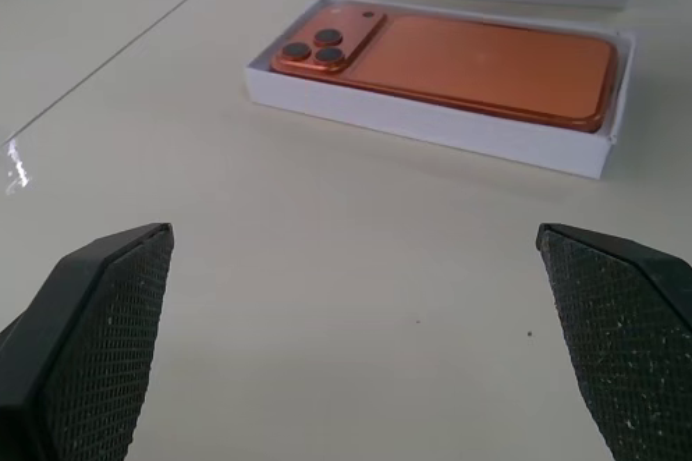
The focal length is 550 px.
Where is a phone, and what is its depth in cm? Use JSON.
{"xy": [550, 78], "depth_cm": 24.2}
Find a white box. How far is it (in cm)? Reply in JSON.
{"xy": [575, 152], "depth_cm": 21.8}
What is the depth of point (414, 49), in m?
0.273
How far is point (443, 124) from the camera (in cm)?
24.2
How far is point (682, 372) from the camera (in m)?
0.064
